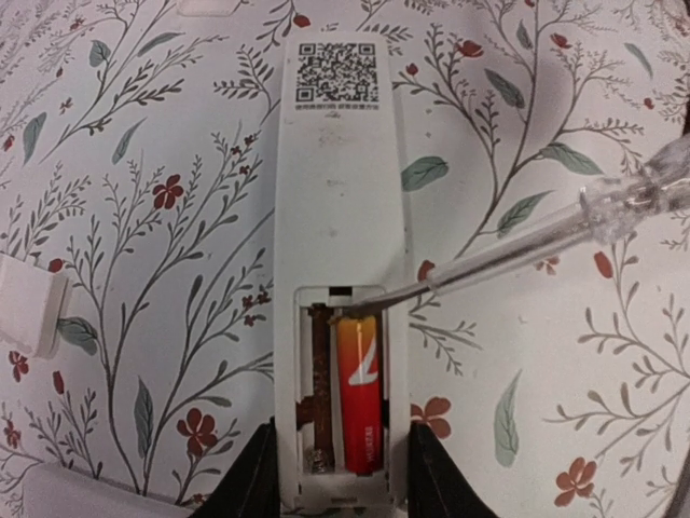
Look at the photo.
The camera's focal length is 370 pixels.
1. Can you tell if the spot at pixel x=132, y=44 is closer to the camera than the spot at pixel x=374, y=101? Format: JSON
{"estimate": false}
2. If you stretched a string from the spot at pixel x=458, y=421 straight to the spot at pixel x=374, y=101, how long would it be (millimetres)? Format: JSON
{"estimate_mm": 102}
3. Please report the distance between the lens and the spot at pixel x=594, y=377. Answer in millimetres. Format: JSON
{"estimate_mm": 103}
4. what depth is the spot at pixel x=557, y=259 at
Answer in millimetres. Format: JSON
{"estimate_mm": 115}
5. Estimate the distance from the camera to the spot at pixel x=203, y=354. Answer in millimetres. Format: JSON
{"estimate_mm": 113}
6. camera to the spot at pixel x=120, y=491 distance pls
Answer in millimetres. Format: JSON
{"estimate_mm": 97}
7. What's the camera depth reading for the spot at pixel x=458, y=421 (millimetres)? Format: JSON
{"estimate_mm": 103}
